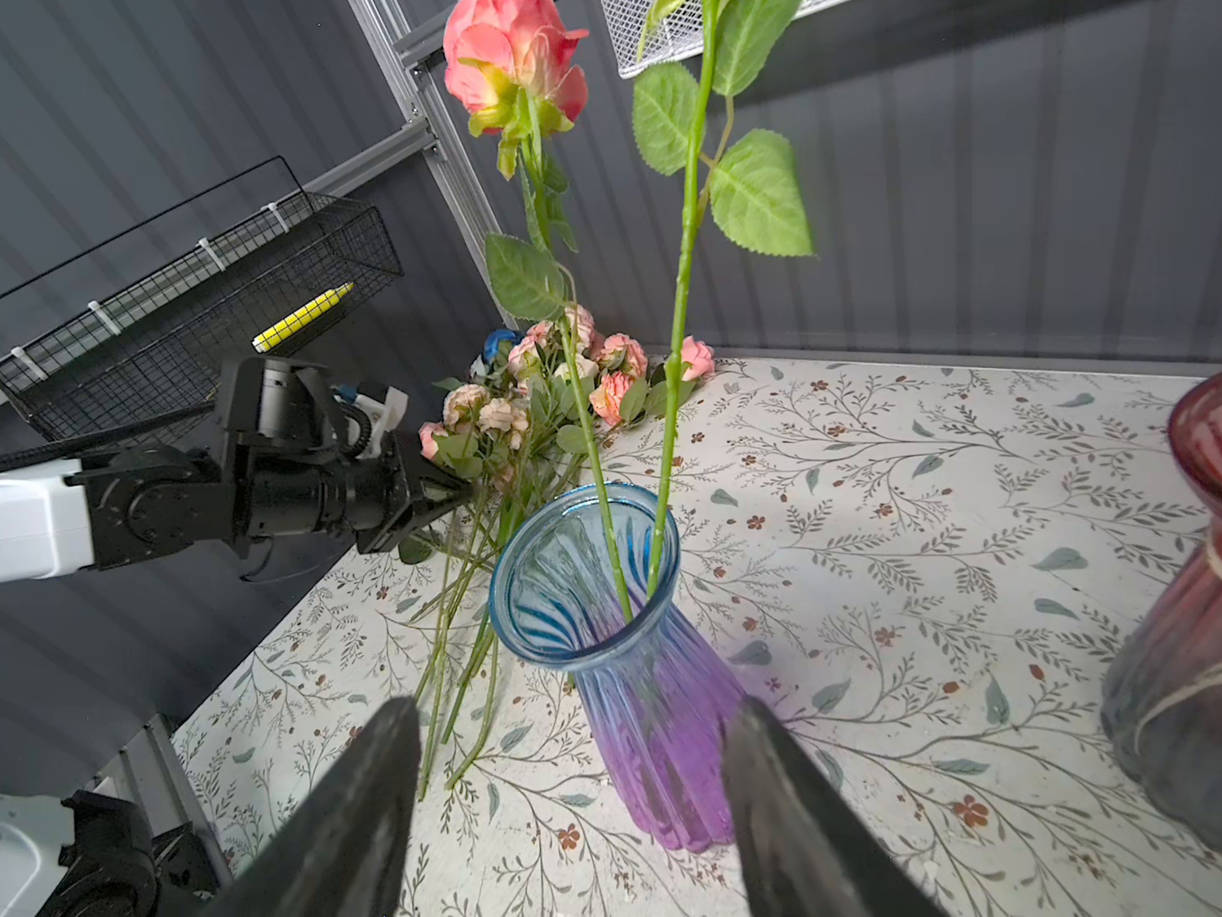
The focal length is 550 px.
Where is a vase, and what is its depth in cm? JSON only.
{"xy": [660, 690], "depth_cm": 27.9}
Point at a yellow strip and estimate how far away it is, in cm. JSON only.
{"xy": [285, 330], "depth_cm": 57.6}
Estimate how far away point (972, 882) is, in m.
0.292
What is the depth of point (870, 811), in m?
0.330
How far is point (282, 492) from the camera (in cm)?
39.5
